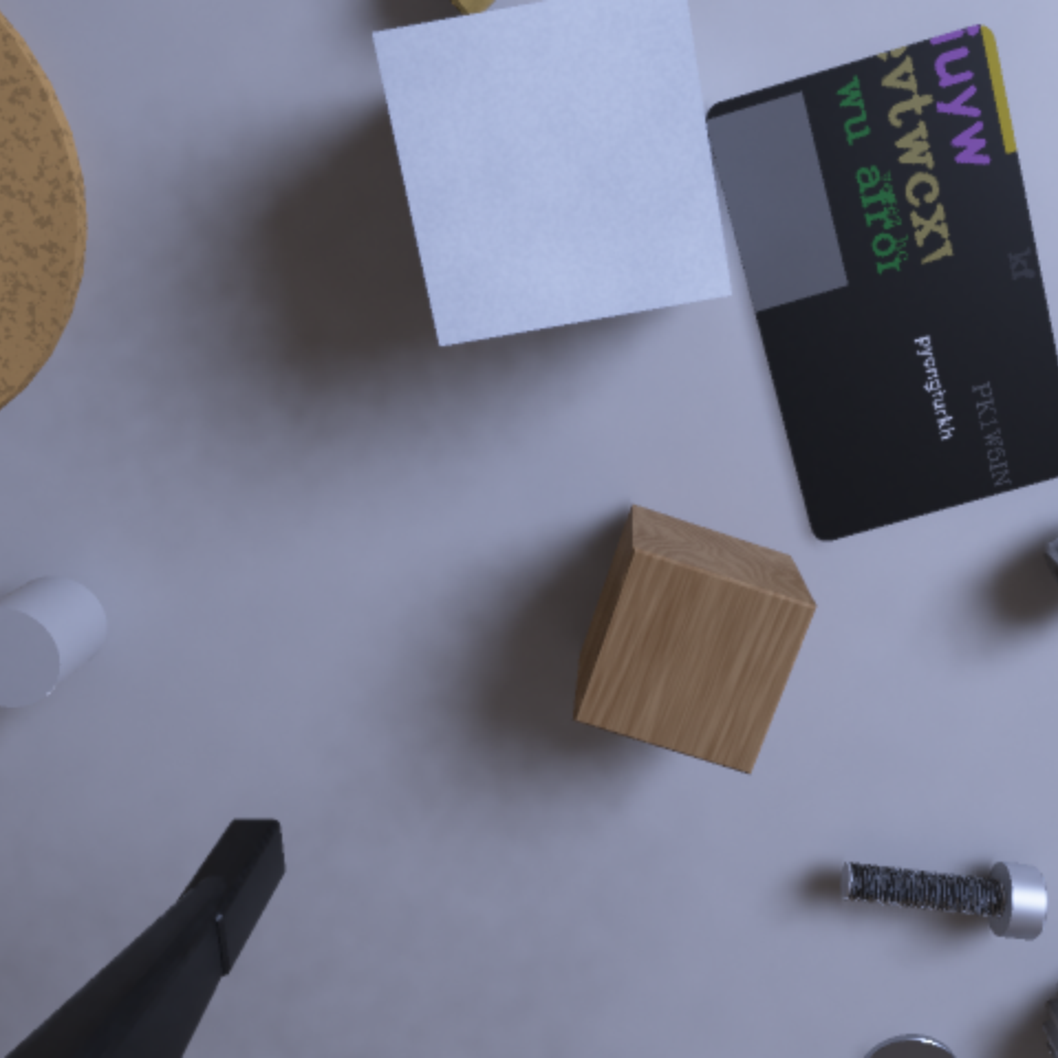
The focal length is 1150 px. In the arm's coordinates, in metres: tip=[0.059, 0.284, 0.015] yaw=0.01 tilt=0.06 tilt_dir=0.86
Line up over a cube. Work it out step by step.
Cube: at (693, 640)
Going straight down, the gripper lands at: (661, 706)
Offset right in the image ≈ 0.005 m
Offset up in the image ≈ 0.013 m
Image right, in the arm's axes = (cos(yaw), sin(yaw)) = (cos(0.01), sin(0.01)) = (1.000, 0.010)
Image up, in the arm's axes = (-sin(yaw), cos(yaw)) = (-0.010, 1.000)
Move = offset right × image right + offset up × image up = 0.005 × (1.000, 0.010) + 0.013 × (-0.010, 1.000) = (0.005, 0.013) m
Goal = tip + move = (0.059, 0.284) + (0.005, 0.013) = (0.064, 0.297) m
Length of the move = √(0.005² + 0.013²) = 0.014 m
Already lined up (within 0.02 m)? 0.014 < 0.02, so yes
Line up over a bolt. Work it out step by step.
Bolt: at (992, 893)
Going straight down, the gripper lands at: (661, 706)
Offset right in the image ≈ 0.069 m
Offset up in the image ≈ -0.053 m
Image right, in the arm's axes = (cos(yaw), sin(yaw)) = (cos(0.01), sin(0.01)) = (1.000, 0.010)
Image up, in the arm's axes = (-sin(yaw), cos(yaw)) = (-0.010, 1.000)
Move = offset right × image right + offset up × image up = 0.069 × (1.000, 0.010) + (-0.053) × (-0.010, 1.000) = (0.070, -0.052) m
Goal = tip + move = (0.059, 0.284) + (0.070, -0.052) = (0.129, 0.232) m
Length of the move = √(0.070² + (-0.052)²) = 0.087 m
Already lined up (within 0.02 m)? 0.087 ≥ 0.02, so no
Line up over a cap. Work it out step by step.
Cap: at (29, 642)
Going straight down, the gripper lands at: (661, 706)
Offset right in the image ≈ -0.116 m
Offset up in the image ≈ 0.009 m
Image right, in the arm's axes = (cos(yaw), sin(yaw)) = (cos(0.01), sin(0.01)) = (1.000, 0.010)
Image up, in the arm's axes = (-sin(yaw), cos(yaw)) = (-0.010, 1.000)
Move = offset right × image right + offset up × image up = -0.116 × (1.000, 0.010) + 0.009 × (-0.010, 1.000) = (-0.116, 0.008) m
Goal = tip + move = (0.059, 0.284) + (-0.116, 0.008) = (-0.057, 0.292) m
Length of the move = √((-0.116)² + 0.008²) = 0.116 m
Already lined up (within 0.02 m)? 0.116 ≥ 0.02, so no
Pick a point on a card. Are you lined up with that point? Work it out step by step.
Card: at (895, 283)
Going straight down, the gripper lands at: (661, 706)
Offset right in the image ≈ 0.046 m
Offset up in the image ≈ 0.072 m
Image right, in the arm's axes = (cos(yaw), sin(yaw)) = (cos(0.01), sin(0.01)) = (1.000, 0.010)
Image up, in the arm's axes = (-sin(yaw), cos(yaw)) = (-0.010, 1.000)
Move = offset right × image right + offset up × image up = 0.046 × (1.000, 0.010) + 0.072 × (-0.010, 1.000) = (0.045, 0.072) m
Goal = tip + move = (0.059, 0.284) + (0.045, 0.072) = (0.104, 0.356) m
Length of the move = √(0.045² + 0.072²) = 0.085 m
Lined up (within 0.02 m)? 0.085 ≥ 0.02, so no
